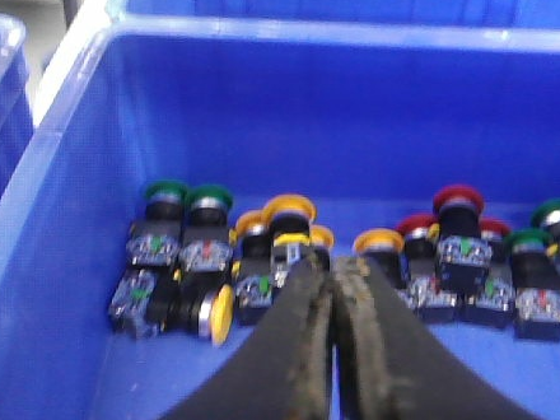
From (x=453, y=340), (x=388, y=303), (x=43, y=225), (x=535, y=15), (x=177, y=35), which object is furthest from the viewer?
(x=535, y=15)

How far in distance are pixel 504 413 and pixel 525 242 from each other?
0.422m

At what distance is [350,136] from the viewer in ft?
1.555

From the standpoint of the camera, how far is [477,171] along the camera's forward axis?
49.8 centimetres

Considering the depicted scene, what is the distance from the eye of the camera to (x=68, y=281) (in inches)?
13.97

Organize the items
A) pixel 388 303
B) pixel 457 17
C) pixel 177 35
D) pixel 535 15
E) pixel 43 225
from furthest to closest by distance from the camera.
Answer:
1. pixel 457 17
2. pixel 535 15
3. pixel 177 35
4. pixel 43 225
5. pixel 388 303

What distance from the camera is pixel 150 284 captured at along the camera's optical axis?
0.434 meters

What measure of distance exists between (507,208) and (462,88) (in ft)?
0.450

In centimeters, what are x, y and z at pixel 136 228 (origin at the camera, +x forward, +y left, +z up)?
(46.5, 10.3, -1.3)

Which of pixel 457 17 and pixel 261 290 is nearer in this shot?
pixel 261 290

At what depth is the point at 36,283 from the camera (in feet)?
1.025

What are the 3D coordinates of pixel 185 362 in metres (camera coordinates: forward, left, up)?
(0.429, 0.062, -0.099)

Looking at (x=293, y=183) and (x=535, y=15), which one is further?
(x=535, y=15)

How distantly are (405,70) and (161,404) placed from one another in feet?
0.891

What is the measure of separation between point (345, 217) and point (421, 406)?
446 mm

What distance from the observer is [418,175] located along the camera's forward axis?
0.503 meters

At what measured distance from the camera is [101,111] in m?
0.399

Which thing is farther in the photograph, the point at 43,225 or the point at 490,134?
the point at 490,134

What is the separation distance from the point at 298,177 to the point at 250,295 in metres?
0.117

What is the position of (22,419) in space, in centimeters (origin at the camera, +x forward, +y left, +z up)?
(30.3, 11.5, -9.3)

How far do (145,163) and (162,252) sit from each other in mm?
80

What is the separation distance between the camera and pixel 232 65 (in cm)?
43.0

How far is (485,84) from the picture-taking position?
0.435 meters
